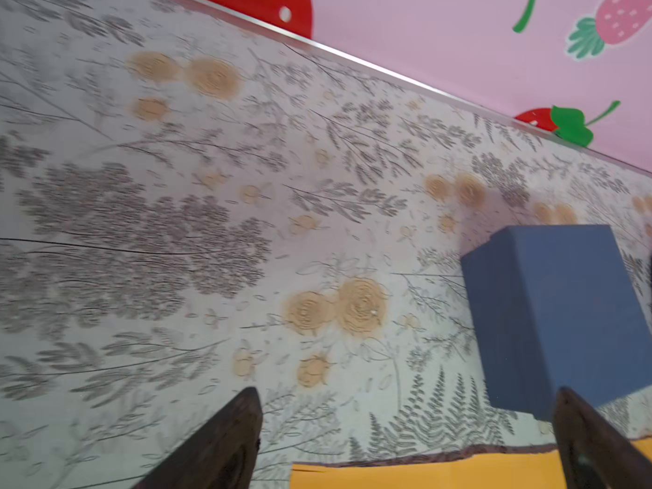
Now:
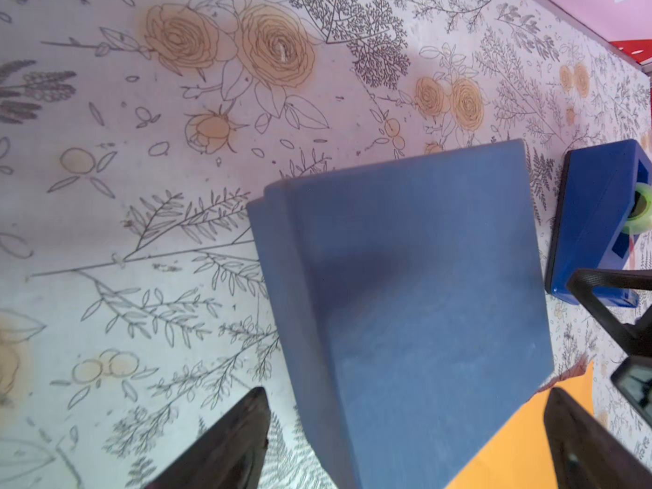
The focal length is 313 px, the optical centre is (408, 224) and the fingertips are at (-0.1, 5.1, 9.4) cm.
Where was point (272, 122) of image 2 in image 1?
[468, 221]
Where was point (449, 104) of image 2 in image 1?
[555, 217]
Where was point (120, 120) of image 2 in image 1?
[417, 216]
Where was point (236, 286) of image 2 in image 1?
[455, 297]
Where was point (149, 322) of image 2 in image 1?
[423, 305]
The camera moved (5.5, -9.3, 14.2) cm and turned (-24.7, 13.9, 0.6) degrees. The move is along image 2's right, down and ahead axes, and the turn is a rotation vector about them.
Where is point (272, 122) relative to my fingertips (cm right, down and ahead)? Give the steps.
Same point in image 1: (468, 221)
Lens distortion: small
Without the rotation = (468, 221) rotated by (24.7, -13.9, -0.6) degrees = (392, 77)
Parallax in x = 392 - 272 = 120 px
Pixels from centre = 392 - 408 = -16 px
Depth = (focal length × move right - pixels from centre × move ahead) / parallax = (313 × 5.5 - (-16) × 14.2) / 120 = (1721.5 - (-227.2)) / 120 = 1948.7 / 120 = 16.2 cm
Right of the camera ≈ -7.0 cm
Down from the camera ≈ -5.0 cm
Offset = (right, down, depth) - fingertips = (-7.0, -5.0, 16.2) - (-0.1, 5.1, 9.4) = (-6.9, -10.1, 6.8) cm
Is that point where the fingertips would close? no
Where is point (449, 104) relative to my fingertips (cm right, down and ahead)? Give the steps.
Same point in image 1: (555, 217)
Lens distortion: small
Without the rotation = (555, 217) rotated by (24.7, -13.9, -0.6) degrees = (479, 76)
Parallax in x = 479 - 449 = 30 px
Pixels from centre = 479 - 408 = 71 px
Depth = (focal length × move right - pixels from centre × move ahead) / parallax = (313 × 5.5 - 71 × 14.2) / 30 = (1721.5 - 1008.2) / 30 = 713.3 / 30 = 23.8 cm
Right of the camera ≈ 3.1 cm
Down from the camera ≈ -8.6 cm
Offset = (right, down, depth) - fingertips = (3.1, -8.6, 23.8) - (-0.1, 5.1, 9.4) = (3.2, -13.7, 14.4) cm
Is that point where the fingertips would close? no
